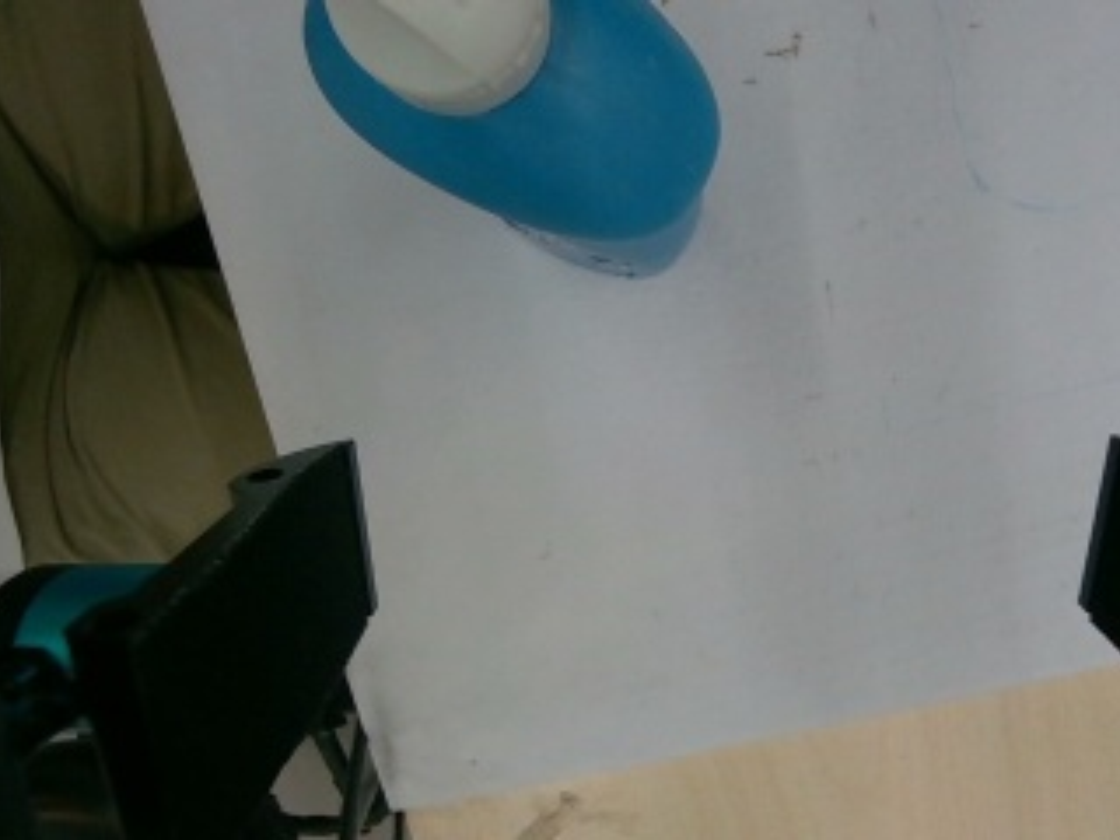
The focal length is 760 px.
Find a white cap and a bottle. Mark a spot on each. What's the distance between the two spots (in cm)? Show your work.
White cap: at (449, 50), depth ≈ 11.3 cm
Bottle: at (533, 99), depth ≈ 13.0 cm
Gap across the image ≈ 1.0 cm
Depth gap = 13.0 − 11.3 = 1.7 cm
Distance = √(gap across the image² + depth gap²) = √(1.0² + 1.7²) = 2.0 cm
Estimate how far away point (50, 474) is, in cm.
43.0
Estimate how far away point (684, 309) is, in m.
0.307
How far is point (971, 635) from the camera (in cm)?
32.1
